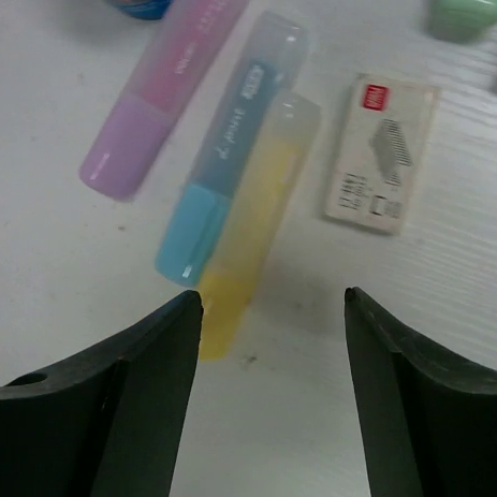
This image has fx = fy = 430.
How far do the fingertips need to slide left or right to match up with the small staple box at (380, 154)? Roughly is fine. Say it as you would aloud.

four centimetres right

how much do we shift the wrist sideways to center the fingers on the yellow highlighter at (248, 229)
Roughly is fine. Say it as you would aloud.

one centimetre left

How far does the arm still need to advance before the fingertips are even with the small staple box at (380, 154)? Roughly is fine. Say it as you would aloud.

four centimetres

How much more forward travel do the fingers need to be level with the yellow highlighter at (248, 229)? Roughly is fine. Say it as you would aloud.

three centimetres

